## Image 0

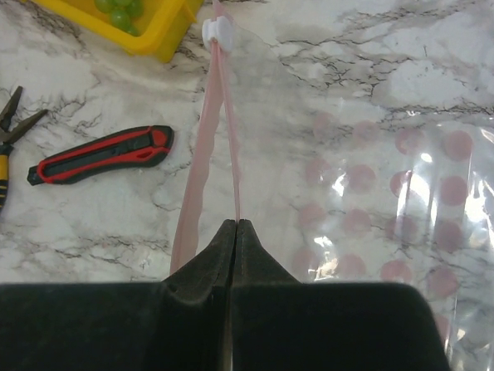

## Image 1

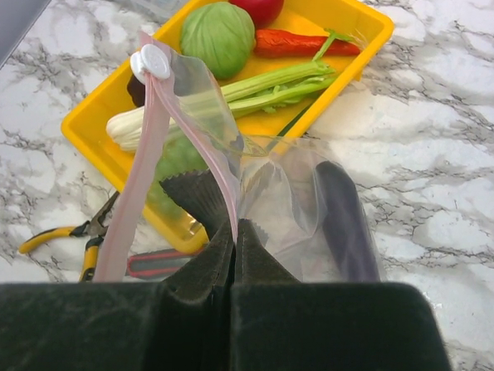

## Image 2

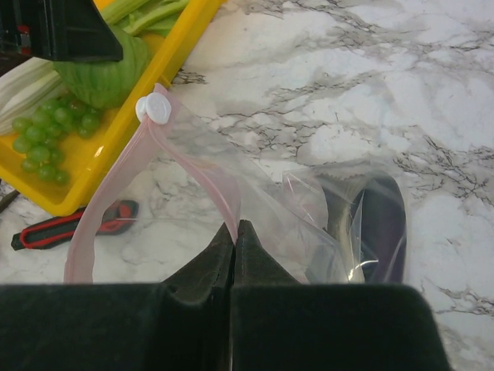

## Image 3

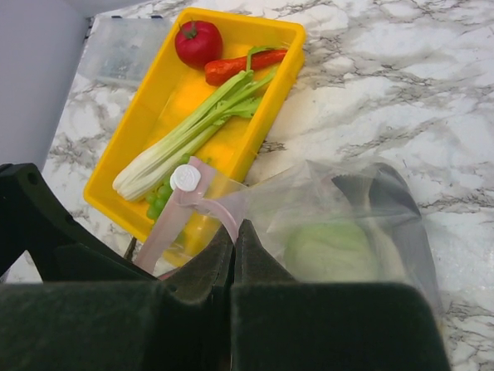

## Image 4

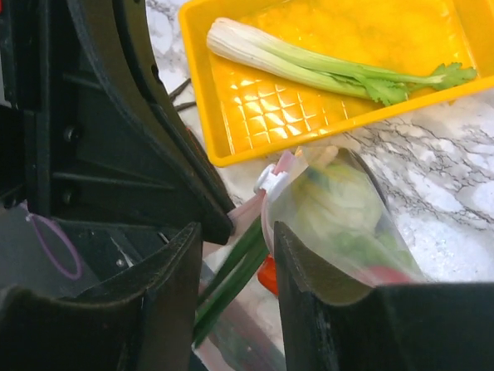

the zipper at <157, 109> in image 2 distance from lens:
15.6 centimetres
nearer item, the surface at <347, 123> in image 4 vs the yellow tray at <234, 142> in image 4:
the surface at <347, 123> in image 4
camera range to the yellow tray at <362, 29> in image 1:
42.0 centimetres
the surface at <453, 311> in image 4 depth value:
3.2 centimetres
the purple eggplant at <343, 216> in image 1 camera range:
35.9 centimetres
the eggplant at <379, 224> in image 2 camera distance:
34.1 centimetres
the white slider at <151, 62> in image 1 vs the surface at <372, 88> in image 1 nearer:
the white slider at <151, 62> in image 1
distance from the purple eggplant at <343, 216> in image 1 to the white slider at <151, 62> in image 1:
27.9 centimetres
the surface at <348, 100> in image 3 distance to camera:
45.5 centimetres
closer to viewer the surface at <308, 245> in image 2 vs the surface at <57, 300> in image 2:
the surface at <57, 300> in image 2
